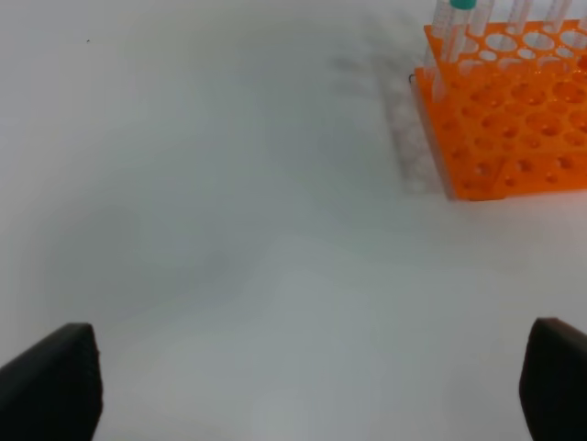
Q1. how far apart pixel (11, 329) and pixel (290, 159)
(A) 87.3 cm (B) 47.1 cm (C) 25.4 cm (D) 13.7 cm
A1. C

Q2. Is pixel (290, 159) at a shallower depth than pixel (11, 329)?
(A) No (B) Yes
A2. A

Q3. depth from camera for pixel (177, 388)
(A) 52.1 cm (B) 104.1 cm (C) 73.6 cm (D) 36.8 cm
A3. D

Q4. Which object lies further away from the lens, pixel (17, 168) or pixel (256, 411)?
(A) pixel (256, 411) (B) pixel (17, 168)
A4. B

